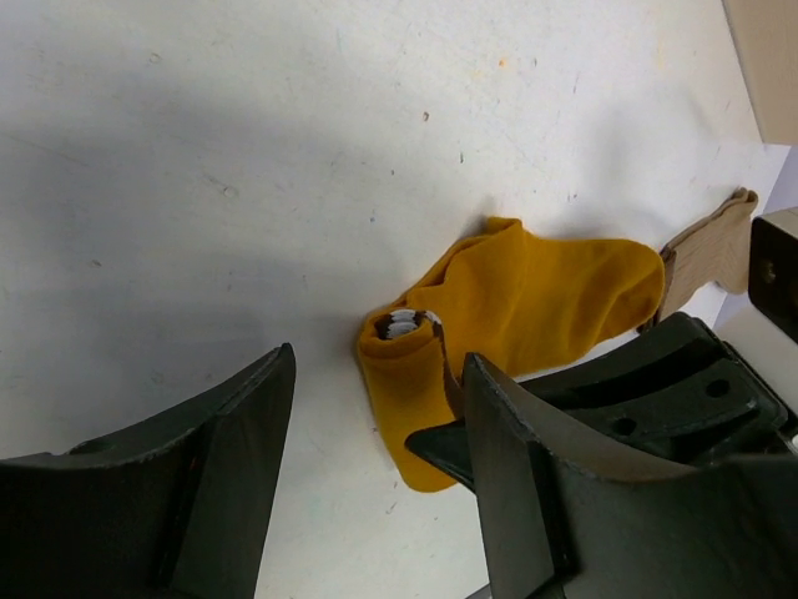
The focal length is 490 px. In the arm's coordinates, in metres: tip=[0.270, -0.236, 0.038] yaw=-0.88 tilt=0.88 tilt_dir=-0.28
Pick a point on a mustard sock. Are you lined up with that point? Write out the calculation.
Mustard sock: at (519, 298)
Where the gripper would land if it went straight down: (320, 328)
Error right in the picture ≈ 0.105 m
Error up in the picture ≈ -0.017 m, ignoring height (the point only appears above the landing spot because of the viewpoint)
Picture right, in the arm's axes = (cos(yaw), sin(yaw)) = (cos(-0.88), sin(-0.88)) = (0.637, -0.771)
Picture up, in the arm's axes = (-sin(yaw), cos(yaw)) = (0.771, 0.637)
Move = error right × picture right + error up × picture up = 0.105 × (0.637, -0.771) + (-0.017) × (0.771, 0.637) = (0.054, -0.092) m
Target = tip + move = (0.270, -0.236) + (0.054, -0.092) = (0.324, -0.328) m
Length of the move = √(0.054² + (-0.092)²) = 0.107 m
Lined up (within 0.02 m)? 0.107 ≥ 0.02, so no
